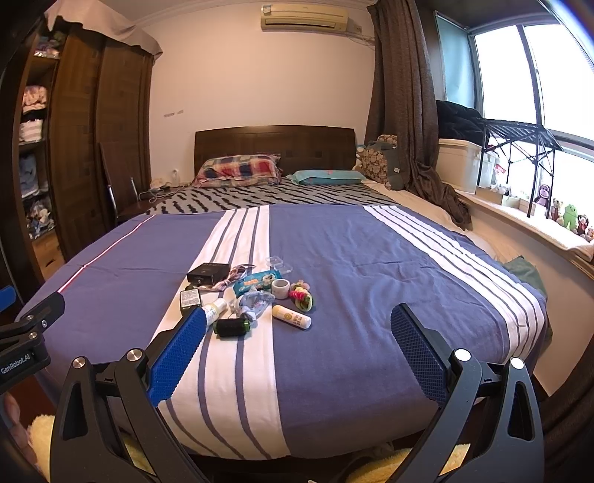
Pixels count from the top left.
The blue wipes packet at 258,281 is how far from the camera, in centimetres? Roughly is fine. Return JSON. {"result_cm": 44}
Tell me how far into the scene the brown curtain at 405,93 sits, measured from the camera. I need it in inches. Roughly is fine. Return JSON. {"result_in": 48}
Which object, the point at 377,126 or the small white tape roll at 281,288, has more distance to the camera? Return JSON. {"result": "point at 377,126"}
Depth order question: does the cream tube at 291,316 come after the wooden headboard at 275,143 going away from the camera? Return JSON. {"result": false}
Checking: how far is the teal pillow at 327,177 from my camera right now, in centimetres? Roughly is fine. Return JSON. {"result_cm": 164}
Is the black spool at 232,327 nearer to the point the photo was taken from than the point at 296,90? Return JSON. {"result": true}
